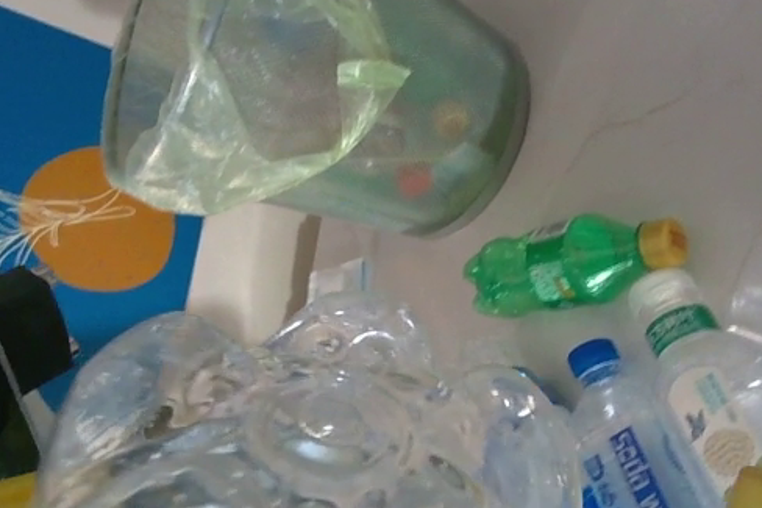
Input: Which image half, right or left, should the arm drop a lid in so it is on the other side from the blue cap at (x=594, y=361)?
(A) right
(B) left
Output: (B)
Input: If the green bottle at (x=583, y=260) and the blue cap at (x=594, y=361) were moved into a crowded drawer, which would need the larger clear patch, the blue cap at (x=594, y=361) or the green bottle at (x=583, y=260)?
(A) the green bottle
(B) the blue cap
Output: (A)
Input: Would the claim that the blue cap at (x=594, y=361) is smaller than the green bottle at (x=583, y=260) be incorrect for the real objects?
(A) no
(B) yes
Output: (A)
